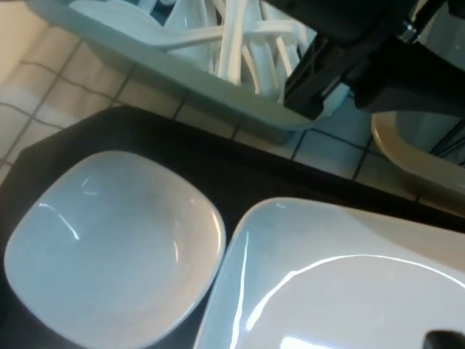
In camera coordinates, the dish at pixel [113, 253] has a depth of 17.8 inches.
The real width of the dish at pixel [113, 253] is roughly 4.9 inches.
